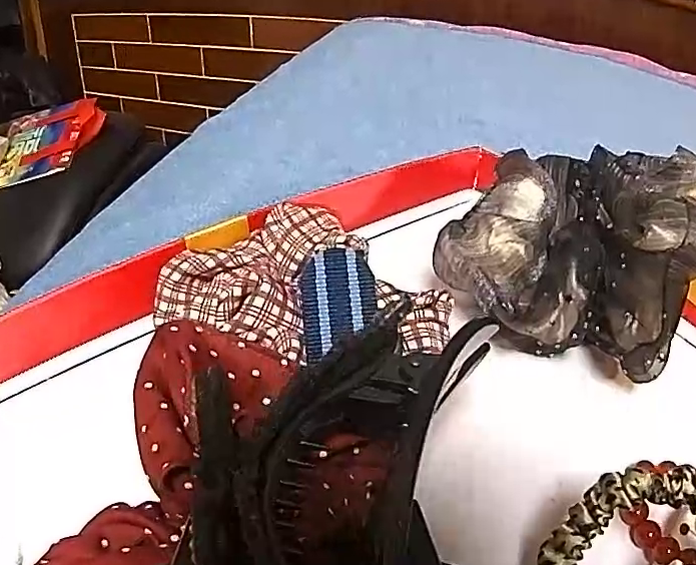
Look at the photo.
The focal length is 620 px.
Estimate depth: the point at 450,80. Give it in inches.

18.6 in

What is the true 3D distance from the point at 450,80 to the point at 97,92 (inches)?

32.0 in

Work out how far the point at 129,89 is from the camera's viewpoint. Give it in inches.

39.9 in

How big is the depth gap between the point at 97,92 and the point at 485,493 (inches)?

34.9 in

Find out if the point at 261,95 is farther than 40 in from the camera
Return a boolean.

false

Compare the depth of the point at 509,474 and the point at 81,165; which is closer to the camera?

the point at 509,474

Distance between the point at 509,474 and the point at 129,89 please
Give it in inches.

40.6 in

